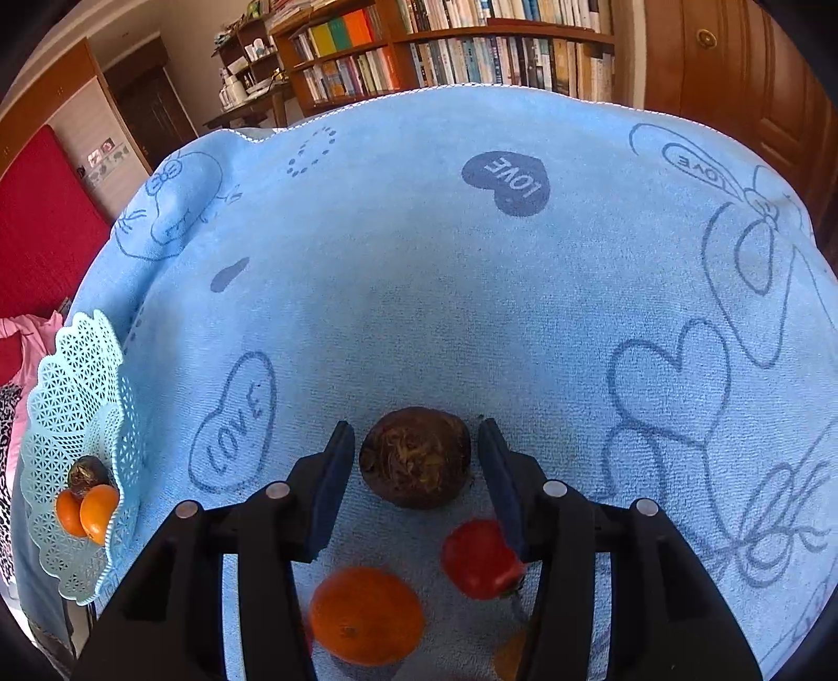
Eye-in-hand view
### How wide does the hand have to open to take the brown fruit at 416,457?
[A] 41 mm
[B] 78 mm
A

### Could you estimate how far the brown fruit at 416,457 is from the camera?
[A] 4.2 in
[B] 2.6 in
A

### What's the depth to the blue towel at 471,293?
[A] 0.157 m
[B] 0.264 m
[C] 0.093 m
A

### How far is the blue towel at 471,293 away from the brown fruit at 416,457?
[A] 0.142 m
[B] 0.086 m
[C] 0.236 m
B

